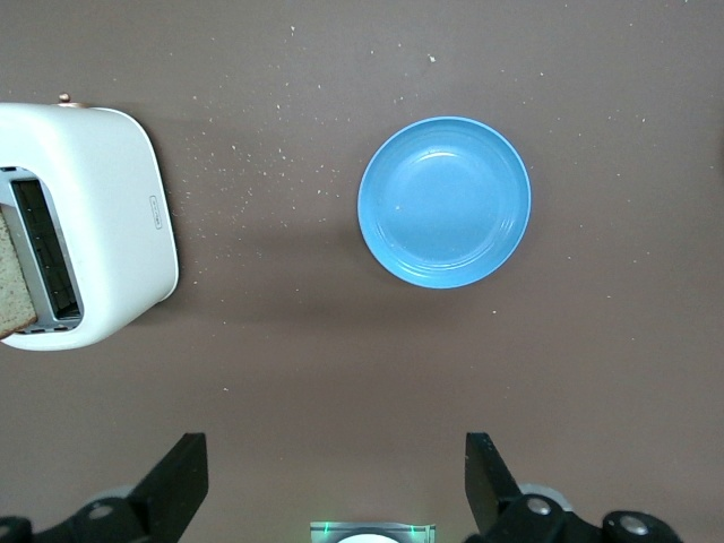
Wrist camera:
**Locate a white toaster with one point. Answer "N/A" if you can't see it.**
x=109, y=216

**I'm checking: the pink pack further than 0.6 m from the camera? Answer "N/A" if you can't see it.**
N/A

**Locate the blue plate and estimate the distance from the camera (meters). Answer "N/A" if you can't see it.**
x=444, y=201, 0.52 m

